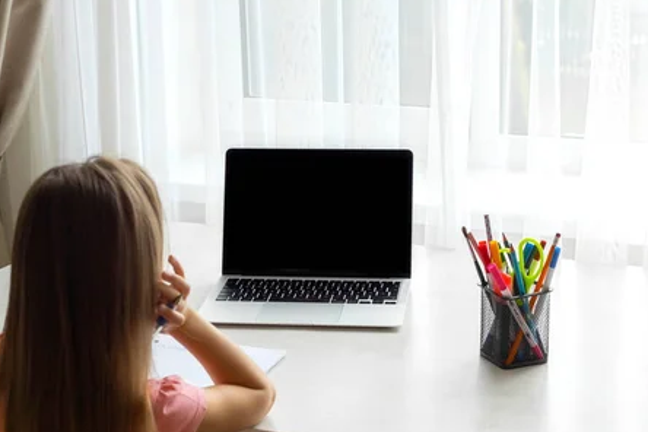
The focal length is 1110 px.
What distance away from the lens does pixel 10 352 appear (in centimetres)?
122

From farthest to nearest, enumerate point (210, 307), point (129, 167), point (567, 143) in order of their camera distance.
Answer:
point (567, 143)
point (210, 307)
point (129, 167)

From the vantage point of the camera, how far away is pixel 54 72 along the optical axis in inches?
90.5

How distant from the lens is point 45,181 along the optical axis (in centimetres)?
120

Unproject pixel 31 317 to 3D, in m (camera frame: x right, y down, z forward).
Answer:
(-0.31, 0.11, 1.19)

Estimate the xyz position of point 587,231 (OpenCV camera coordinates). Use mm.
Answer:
(473, 28, 1999)

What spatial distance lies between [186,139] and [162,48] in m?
0.19

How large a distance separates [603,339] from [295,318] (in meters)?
0.45

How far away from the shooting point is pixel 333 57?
211cm

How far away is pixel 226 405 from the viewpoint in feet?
4.34

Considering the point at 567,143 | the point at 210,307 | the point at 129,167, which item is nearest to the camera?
the point at 129,167

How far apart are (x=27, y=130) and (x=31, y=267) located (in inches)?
48.2

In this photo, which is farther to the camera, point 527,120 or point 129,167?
point 527,120

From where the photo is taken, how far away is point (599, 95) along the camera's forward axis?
1925mm

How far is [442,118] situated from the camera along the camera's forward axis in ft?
6.63

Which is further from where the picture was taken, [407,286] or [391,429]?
[407,286]

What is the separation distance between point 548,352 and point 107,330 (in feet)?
2.06

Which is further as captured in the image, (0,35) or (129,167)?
(0,35)

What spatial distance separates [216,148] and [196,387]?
94 cm

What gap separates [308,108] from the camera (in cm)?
212

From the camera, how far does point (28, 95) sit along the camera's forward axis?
2234 mm

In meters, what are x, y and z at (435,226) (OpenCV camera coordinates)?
(0.21, 0.02, 2.10)

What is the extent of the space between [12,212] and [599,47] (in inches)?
50.6
